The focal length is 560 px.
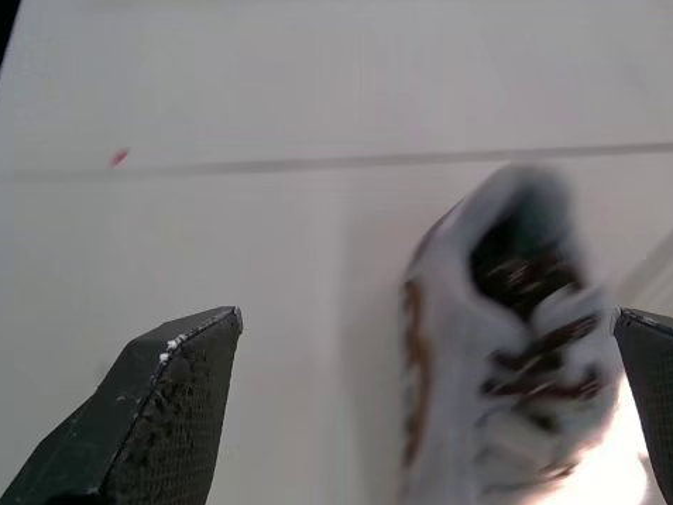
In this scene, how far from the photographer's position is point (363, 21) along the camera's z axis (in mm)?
323

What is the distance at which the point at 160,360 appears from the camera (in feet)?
0.240

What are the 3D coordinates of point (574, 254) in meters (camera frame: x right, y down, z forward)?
(0.073, 0.001, 0.165)

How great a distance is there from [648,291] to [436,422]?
12.7 centimetres

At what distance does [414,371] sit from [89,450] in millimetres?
135

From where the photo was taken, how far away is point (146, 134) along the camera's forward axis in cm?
28.6

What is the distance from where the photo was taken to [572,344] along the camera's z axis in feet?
0.502

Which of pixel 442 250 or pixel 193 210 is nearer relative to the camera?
pixel 442 250

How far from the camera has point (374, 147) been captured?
10.80 inches

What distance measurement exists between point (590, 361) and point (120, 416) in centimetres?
13.2

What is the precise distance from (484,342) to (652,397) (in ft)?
0.243

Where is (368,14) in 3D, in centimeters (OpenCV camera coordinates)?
(1.9, -13.6, 32.6)

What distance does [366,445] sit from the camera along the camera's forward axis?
0.653 feet

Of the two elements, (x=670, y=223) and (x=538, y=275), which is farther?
(x=670, y=223)

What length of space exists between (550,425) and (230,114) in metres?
0.216

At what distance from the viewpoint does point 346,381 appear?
8.34 inches

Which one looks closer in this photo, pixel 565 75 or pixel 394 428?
pixel 394 428

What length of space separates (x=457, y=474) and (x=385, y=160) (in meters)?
0.157

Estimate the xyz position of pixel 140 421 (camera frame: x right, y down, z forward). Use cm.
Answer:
(-2.3, 1.9, 6.5)

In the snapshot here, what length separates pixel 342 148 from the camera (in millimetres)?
275

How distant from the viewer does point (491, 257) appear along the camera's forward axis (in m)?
0.172
